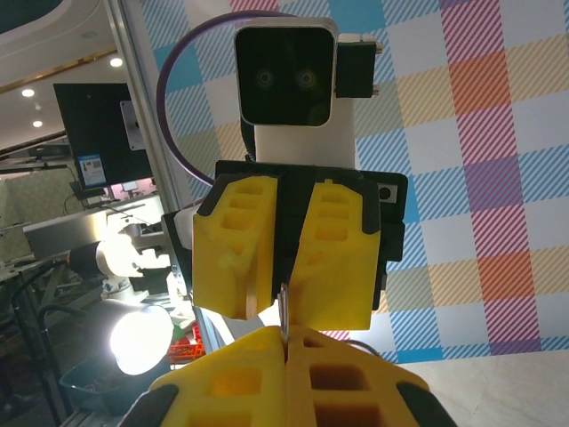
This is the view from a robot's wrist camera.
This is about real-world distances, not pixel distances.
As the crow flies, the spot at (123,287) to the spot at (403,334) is 40 in.
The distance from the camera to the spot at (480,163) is 24 in.
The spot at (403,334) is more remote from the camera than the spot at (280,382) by 25 in.
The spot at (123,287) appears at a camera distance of 51 in.
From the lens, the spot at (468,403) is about 21 in away.
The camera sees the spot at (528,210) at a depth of 24 in.
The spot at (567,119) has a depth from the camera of 22 in.
